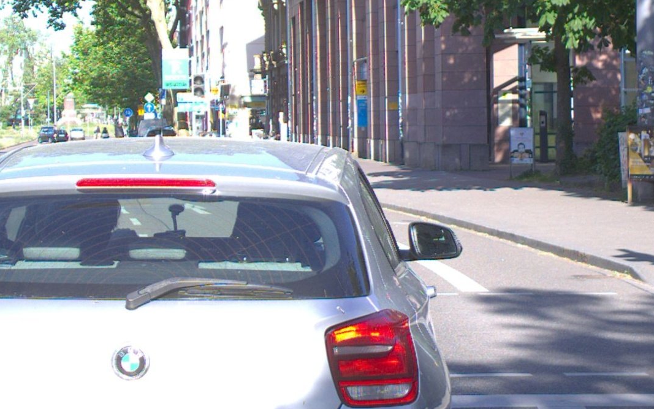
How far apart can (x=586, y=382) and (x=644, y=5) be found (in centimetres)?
2716

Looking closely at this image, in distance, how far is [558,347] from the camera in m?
14.2

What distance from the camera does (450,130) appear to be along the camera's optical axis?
62514mm

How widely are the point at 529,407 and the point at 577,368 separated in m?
1.95

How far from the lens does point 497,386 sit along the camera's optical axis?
12.0m

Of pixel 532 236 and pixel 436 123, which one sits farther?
pixel 436 123

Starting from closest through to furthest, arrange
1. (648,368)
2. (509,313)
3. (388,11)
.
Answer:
(648,368), (509,313), (388,11)

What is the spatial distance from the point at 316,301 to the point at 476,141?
2098 inches

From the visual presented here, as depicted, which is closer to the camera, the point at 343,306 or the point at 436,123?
the point at 343,306

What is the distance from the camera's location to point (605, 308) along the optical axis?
56.3ft

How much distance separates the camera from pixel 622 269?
854 inches

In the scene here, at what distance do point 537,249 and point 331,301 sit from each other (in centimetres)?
1999

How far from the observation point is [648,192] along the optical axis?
3461 cm

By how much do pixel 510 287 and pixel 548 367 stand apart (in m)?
6.20

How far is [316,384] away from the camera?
5.68 meters

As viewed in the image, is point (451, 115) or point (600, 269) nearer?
point (600, 269)

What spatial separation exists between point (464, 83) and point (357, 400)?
53.3 metres

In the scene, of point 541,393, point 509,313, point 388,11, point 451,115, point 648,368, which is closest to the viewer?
point 541,393

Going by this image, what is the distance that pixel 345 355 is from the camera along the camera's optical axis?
18.9ft

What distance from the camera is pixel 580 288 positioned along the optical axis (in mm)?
19251

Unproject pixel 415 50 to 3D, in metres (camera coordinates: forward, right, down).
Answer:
(71.70, 3.02, -5.22)

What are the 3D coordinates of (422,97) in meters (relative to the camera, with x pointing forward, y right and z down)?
(66.78, 3.04, -3.37)

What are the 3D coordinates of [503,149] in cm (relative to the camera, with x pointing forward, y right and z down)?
(5878, 493, -153)
